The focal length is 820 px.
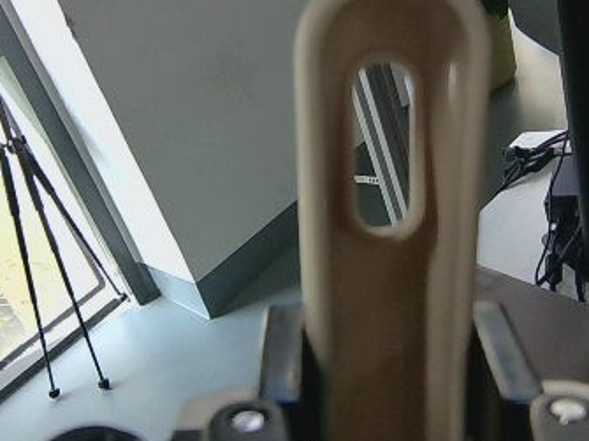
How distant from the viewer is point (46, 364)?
210.3cm

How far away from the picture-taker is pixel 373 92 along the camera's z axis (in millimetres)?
682

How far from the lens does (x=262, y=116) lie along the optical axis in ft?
6.64

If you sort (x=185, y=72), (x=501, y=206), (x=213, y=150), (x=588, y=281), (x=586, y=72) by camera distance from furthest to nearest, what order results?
(x=213, y=150)
(x=185, y=72)
(x=501, y=206)
(x=588, y=281)
(x=586, y=72)

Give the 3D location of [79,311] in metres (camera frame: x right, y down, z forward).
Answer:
(-0.537, 0.227, 2.119)

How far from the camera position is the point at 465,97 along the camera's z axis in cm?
12.9

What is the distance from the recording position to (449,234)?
139mm

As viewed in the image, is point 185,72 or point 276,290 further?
point 276,290

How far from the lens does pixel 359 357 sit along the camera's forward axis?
14.8 cm

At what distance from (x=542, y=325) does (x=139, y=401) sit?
1.43 meters

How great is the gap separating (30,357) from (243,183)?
70.2 centimetres

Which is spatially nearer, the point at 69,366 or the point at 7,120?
the point at 7,120

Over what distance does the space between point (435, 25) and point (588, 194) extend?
65.9 cm

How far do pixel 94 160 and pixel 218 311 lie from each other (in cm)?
48.9

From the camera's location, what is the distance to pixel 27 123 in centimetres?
195.2

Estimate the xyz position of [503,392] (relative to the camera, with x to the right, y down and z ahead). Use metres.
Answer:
(0.031, 0.025, 0.122)

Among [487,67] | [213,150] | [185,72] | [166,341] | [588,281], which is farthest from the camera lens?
[166,341]

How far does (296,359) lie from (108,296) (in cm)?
219.8

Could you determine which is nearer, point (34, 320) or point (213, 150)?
point (213, 150)

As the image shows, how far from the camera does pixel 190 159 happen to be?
75.66 inches

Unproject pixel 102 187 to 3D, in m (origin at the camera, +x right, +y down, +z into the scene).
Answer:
(-0.476, -0.085, 2.069)

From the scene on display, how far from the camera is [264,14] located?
1.93 metres

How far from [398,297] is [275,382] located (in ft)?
0.10
